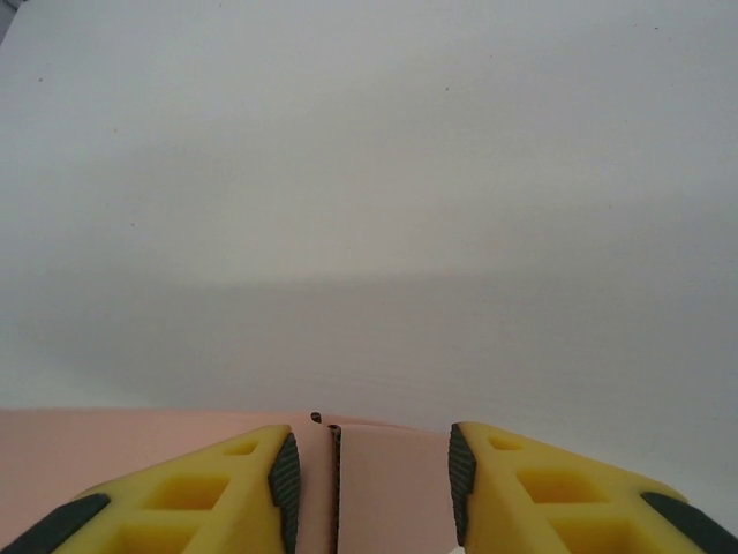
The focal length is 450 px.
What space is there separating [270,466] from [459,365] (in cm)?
13.2

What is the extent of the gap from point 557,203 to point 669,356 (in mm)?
76

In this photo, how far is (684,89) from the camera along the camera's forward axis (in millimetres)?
192

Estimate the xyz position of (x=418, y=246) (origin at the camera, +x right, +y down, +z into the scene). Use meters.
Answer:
(0.023, -0.015, 0.223)

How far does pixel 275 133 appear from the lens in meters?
0.30

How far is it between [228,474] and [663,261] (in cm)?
17.5

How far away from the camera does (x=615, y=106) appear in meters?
0.20

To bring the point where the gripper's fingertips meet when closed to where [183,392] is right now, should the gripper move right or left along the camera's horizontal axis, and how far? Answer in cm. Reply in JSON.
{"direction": "left", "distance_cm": 10.8}

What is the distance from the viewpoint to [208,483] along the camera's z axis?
0.07 m

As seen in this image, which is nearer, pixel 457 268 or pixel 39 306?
pixel 457 268

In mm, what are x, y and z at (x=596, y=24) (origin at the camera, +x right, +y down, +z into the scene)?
(111, -124, 220)

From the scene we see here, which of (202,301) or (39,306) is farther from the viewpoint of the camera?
(39,306)

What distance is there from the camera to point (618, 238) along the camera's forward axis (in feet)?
0.60

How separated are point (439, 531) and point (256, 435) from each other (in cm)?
12.5

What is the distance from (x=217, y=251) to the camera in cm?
28.3

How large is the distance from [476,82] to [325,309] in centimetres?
14.5

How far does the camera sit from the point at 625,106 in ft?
0.66

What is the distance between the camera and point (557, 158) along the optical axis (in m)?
0.21

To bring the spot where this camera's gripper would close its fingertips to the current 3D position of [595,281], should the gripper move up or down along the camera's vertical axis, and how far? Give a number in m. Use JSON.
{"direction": "up", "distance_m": 0.034}

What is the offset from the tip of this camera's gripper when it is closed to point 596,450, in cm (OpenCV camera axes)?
(8.1, 2.8, 6.9)

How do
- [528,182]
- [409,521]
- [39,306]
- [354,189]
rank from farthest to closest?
[39,306] → [354,189] → [528,182] → [409,521]

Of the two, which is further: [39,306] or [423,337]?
[39,306]

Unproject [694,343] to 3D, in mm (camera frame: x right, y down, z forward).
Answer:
(116, 24, 161)

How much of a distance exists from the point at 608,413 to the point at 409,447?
79 mm

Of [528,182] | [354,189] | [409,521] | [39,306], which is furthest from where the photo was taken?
[39,306]

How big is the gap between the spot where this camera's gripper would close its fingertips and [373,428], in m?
0.11

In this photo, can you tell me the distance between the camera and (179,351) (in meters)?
0.27
